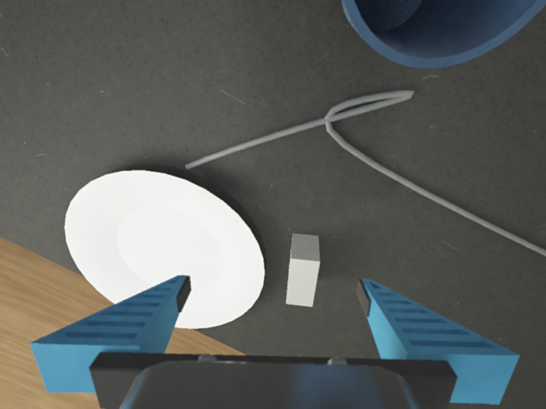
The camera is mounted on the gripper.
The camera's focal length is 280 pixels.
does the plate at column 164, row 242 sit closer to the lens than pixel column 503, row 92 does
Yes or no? No
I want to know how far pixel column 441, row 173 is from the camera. About 20.0 cm
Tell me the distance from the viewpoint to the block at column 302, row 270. About 21.7 cm
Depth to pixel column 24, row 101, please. About 20.7 cm
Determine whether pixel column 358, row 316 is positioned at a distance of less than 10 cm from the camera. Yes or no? No
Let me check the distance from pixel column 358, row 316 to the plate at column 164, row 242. About 20.3 cm
